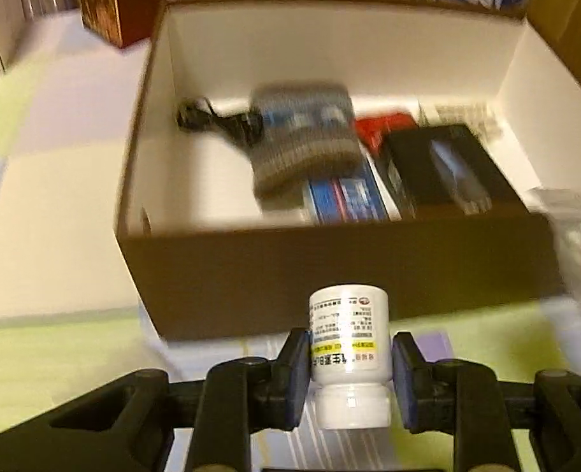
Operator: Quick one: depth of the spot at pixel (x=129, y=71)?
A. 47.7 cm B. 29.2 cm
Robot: A
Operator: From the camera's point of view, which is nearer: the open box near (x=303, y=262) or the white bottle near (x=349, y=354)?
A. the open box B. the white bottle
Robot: B
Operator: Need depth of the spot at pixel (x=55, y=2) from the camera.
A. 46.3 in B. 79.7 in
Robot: A
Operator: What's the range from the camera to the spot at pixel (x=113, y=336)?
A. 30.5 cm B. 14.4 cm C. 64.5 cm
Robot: A
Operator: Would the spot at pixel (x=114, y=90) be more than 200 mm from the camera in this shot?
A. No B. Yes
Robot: B
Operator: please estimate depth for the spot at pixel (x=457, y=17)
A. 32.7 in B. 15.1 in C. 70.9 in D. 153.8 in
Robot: B
